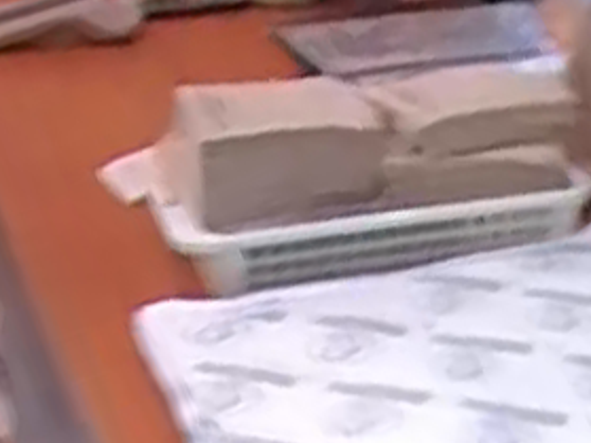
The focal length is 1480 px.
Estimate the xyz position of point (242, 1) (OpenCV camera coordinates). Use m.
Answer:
(-0.060, -0.255, 1.730)

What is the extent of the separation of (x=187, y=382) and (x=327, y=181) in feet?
0.670

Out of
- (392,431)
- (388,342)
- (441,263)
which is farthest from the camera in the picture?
(441,263)

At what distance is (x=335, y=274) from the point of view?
993 millimetres

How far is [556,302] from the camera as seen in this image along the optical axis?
37.96 inches

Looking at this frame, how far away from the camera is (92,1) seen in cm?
163.5

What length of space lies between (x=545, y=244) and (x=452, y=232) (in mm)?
69

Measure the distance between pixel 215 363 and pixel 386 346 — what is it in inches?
4.10

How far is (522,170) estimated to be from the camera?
1.056 meters

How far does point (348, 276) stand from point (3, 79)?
0.865 meters

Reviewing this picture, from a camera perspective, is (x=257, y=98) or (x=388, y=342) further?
(x=257, y=98)

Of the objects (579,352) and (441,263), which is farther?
(441,263)

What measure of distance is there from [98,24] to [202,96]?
60.2 centimetres

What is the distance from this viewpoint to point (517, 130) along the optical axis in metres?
1.058

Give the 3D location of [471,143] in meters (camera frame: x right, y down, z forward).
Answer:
(0.125, -0.056, 1.049)

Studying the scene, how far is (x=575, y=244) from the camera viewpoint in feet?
3.390

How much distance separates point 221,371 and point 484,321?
0.555ft

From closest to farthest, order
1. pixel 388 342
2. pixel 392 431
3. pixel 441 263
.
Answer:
pixel 392 431, pixel 388 342, pixel 441 263

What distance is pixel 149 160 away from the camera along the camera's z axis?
47.33 inches

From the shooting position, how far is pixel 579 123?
3.508 feet

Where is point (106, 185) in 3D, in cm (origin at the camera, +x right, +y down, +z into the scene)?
(-15.5, -3.0, 126.1)

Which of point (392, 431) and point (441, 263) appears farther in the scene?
point (441, 263)

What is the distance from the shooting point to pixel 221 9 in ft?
5.723
